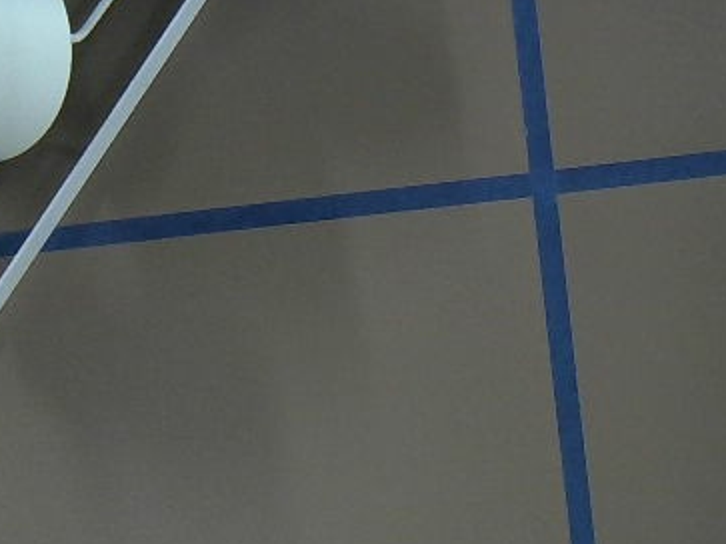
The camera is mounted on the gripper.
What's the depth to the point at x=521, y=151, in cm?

Close to 37.4 cm.

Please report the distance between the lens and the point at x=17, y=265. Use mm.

Somewhere near 389 mm.

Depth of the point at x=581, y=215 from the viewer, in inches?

About 14.6 in.

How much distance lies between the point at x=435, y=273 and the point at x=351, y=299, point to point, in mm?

~36 mm

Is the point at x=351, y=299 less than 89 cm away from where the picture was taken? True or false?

True.

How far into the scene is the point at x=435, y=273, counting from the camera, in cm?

Depth: 37.9 cm.

